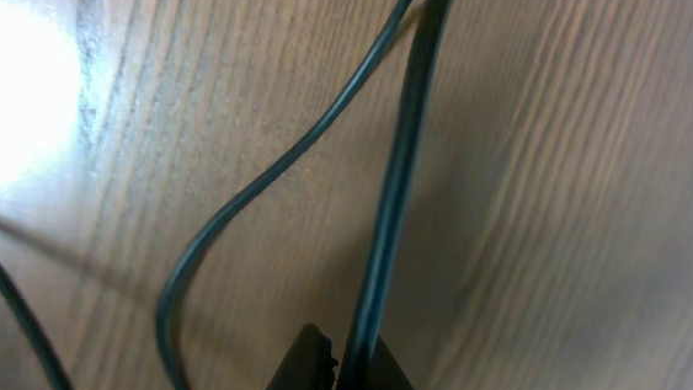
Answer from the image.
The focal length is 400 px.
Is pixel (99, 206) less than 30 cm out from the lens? Yes.
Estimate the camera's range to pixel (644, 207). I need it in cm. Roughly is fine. 25
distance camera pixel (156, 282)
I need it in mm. 165
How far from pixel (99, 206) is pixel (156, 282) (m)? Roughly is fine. 0.04
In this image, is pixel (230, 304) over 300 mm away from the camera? No.
